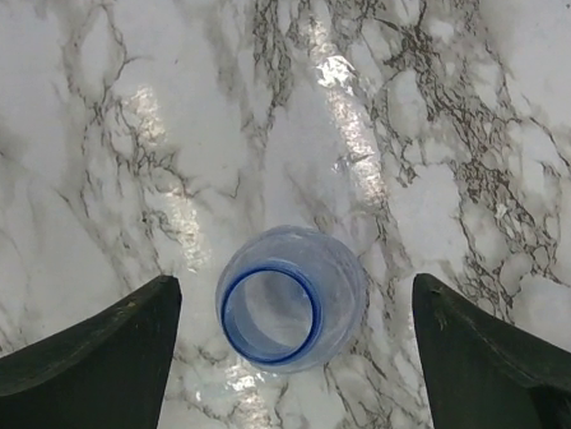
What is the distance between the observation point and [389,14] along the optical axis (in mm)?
298

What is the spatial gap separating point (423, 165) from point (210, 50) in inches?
5.85

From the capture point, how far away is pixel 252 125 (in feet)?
1.014

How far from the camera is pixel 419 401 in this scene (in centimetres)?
29.1

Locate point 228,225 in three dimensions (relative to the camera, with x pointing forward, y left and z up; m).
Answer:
(0.310, 0.034, -0.007)

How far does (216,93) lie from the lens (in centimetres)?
31.3

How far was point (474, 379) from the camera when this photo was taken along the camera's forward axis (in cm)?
9.0

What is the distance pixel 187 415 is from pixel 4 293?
0.472ft

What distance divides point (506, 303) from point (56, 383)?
10.38 inches

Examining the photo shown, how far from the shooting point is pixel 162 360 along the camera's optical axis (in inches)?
5.36

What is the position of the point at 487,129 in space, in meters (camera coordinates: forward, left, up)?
(0.288, -0.119, 0.050)

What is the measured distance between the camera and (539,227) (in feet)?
0.927

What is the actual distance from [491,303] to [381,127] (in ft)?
0.401

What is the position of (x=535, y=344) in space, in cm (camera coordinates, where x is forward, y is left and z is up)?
(8.8, -4.6, -2.4)

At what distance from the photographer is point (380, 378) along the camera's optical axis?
11.61 inches

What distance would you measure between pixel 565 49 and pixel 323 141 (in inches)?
5.95

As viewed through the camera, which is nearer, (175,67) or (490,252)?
(490,252)

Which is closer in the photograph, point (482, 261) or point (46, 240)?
point (482, 261)

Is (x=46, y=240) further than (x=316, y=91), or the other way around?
(x=46, y=240)

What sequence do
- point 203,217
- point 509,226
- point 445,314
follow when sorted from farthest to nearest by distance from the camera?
point 203,217 → point 509,226 → point 445,314

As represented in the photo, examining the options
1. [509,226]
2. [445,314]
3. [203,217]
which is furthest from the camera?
[203,217]

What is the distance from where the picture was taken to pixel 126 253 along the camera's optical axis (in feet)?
1.051

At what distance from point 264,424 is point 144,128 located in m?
0.198
